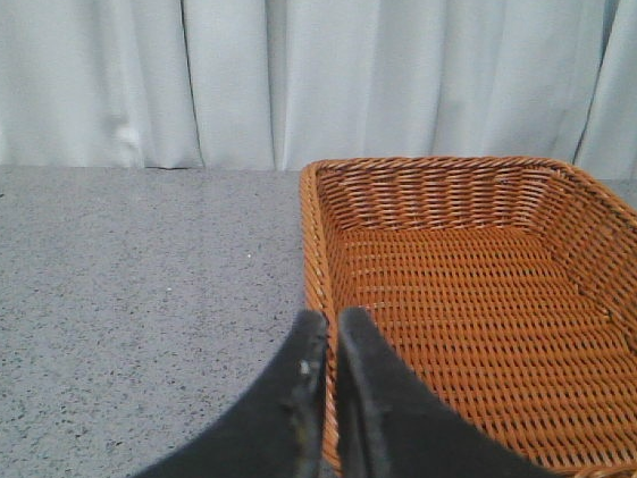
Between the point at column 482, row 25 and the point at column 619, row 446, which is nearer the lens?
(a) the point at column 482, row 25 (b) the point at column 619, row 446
(b)
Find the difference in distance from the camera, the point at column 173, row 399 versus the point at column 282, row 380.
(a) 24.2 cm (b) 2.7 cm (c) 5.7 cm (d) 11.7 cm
(a)
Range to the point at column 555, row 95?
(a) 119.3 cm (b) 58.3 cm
(b)
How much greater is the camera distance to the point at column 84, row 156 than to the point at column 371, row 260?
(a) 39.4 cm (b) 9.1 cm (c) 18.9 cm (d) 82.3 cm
(c)
